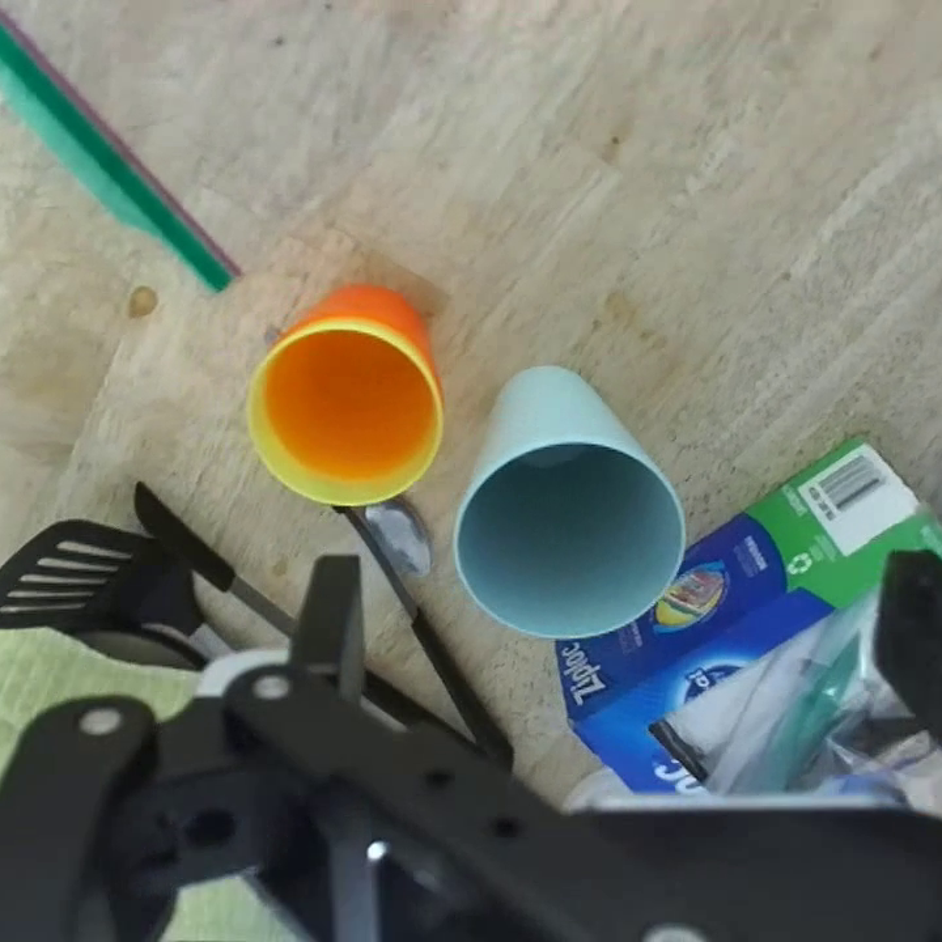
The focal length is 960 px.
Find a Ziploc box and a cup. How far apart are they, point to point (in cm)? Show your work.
Ziploc box: at (785, 564), depth: about 43.9 cm
Cup: at (344, 390), depth: about 45.2 cm
Gap across the image: about 21.8 cm
Depth gap = 45.2 - 43.9 = 1.3 cm
Distance = sqrt(gap across the image^2 + depth gap^2) = sqrt(21.8^2 + 1.3^2) = 21.8 cm
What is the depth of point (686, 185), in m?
0.432
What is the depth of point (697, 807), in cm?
9.7
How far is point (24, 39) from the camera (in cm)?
40.9
